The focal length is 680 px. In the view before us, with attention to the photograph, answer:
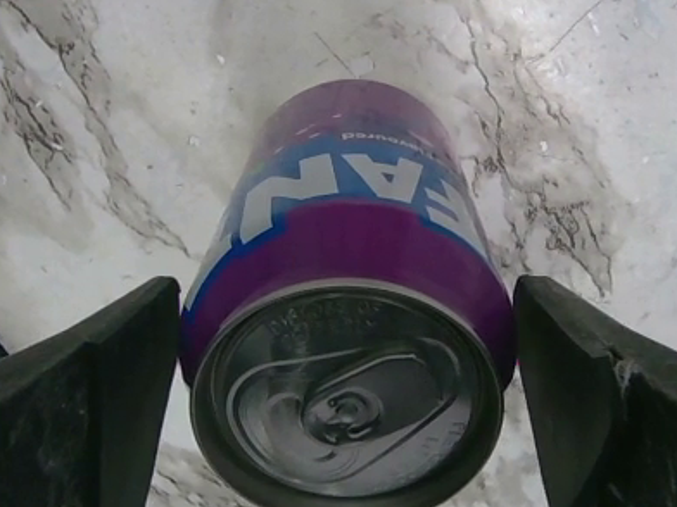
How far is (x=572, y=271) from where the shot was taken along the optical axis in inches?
9.22

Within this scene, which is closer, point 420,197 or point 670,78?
point 420,197

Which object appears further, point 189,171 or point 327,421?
point 189,171

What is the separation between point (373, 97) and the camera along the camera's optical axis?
18.6cm

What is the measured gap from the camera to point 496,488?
0.932 feet

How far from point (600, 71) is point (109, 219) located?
16.5 cm

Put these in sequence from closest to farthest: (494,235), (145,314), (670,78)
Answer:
1. (145,314)
2. (670,78)
3. (494,235)

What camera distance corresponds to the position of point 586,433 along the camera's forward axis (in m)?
0.101

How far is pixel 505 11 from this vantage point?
0.194m

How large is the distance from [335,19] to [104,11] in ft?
0.223

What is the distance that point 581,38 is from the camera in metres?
0.196

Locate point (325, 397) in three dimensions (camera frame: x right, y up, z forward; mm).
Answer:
(-2, -26, 126)

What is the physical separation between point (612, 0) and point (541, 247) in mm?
83

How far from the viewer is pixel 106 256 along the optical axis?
238 millimetres

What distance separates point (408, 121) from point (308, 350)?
79mm

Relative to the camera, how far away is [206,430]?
0.132 m

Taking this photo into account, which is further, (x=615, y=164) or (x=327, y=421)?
(x=615, y=164)

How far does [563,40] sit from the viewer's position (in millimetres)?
197

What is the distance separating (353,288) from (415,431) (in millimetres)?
33

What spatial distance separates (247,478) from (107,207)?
0.124 metres

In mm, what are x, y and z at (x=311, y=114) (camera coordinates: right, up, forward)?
(-7, 36, 176)

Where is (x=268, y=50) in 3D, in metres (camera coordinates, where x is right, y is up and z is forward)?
(-0.021, 0.061, 0.202)

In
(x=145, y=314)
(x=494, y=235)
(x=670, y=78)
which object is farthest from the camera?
(x=494, y=235)
